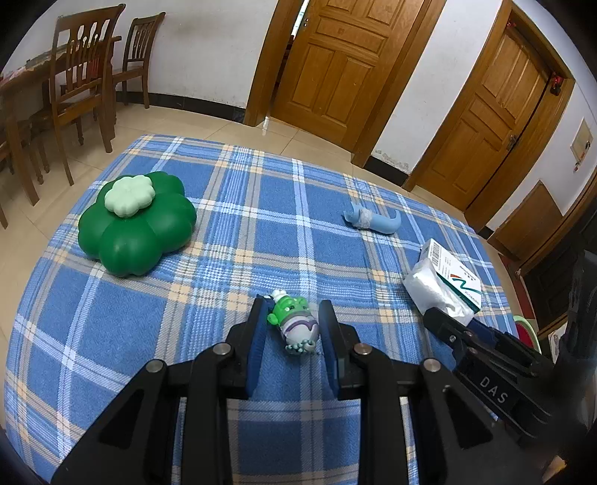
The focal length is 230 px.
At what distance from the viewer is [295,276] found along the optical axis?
0.164m

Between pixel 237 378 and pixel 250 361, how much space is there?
0.010 meters

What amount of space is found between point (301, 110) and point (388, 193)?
1.711m

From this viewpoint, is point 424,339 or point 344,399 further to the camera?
point 424,339

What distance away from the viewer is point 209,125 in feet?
4.628

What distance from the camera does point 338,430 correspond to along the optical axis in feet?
0.332

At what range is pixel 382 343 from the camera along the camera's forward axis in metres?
0.147

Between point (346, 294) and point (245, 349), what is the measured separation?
0.344ft

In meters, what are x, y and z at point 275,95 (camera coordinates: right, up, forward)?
(-0.166, 1.274, 1.621)

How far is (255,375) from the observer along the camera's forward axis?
7.7cm

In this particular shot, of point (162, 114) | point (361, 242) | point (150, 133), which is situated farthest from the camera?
point (162, 114)

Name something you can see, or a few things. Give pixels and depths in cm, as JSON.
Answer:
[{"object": "green clover-shaped container", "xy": [136, 224], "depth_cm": 11.9}, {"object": "packet", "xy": [429, 289], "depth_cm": 16.0}]

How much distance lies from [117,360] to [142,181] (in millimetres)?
117

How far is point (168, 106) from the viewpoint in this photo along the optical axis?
148.5 centimetres

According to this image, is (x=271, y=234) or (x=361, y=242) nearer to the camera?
(x=271, y=234)

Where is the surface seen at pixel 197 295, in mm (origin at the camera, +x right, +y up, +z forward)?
(-62, -31, 133)

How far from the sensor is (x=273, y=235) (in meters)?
0.183

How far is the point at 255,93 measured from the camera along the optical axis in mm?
1367
